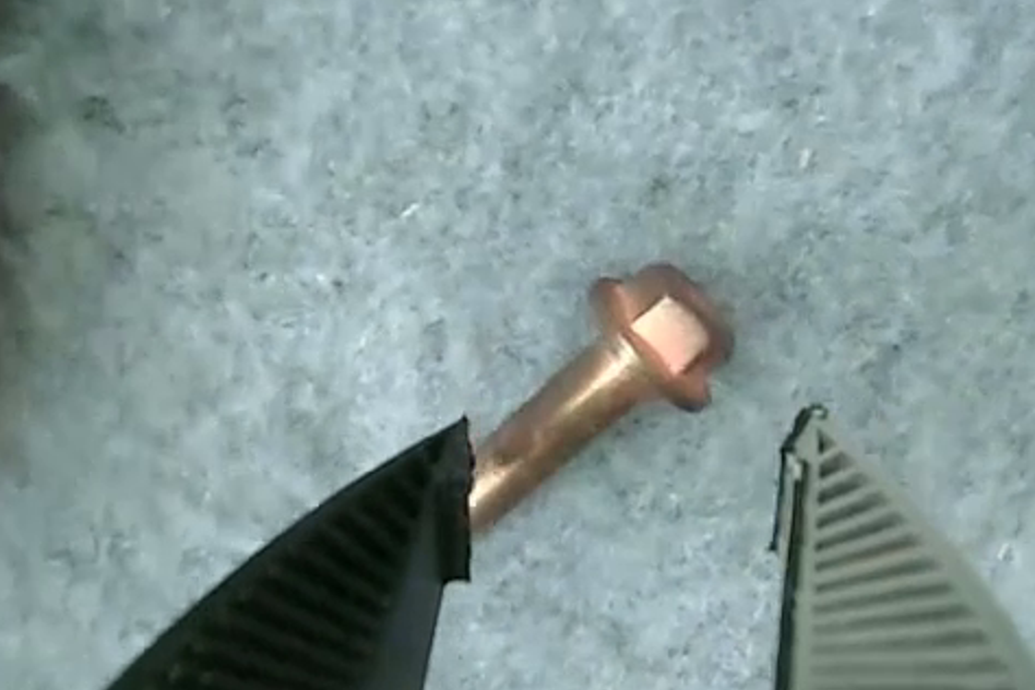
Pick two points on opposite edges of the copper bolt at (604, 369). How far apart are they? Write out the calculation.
True size: about 3.6 cm
Opposite edges: (485, 436), (714, 308)
Apparent size = sqrt((714 - 485)^2 + (436 - 308)^2) = 262 px
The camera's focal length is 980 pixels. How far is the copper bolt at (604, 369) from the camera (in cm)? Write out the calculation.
Distance = focal length * true size / apparent size = 980 * 3.6 / 262 = 13.5 cm
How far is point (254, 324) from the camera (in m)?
0.12
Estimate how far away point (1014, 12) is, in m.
0.12
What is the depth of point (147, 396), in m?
0.13
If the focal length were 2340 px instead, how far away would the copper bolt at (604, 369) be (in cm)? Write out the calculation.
Distance = focal length * true size / apparent size = 2340 * 3.6 / 262 = 32.2 cm
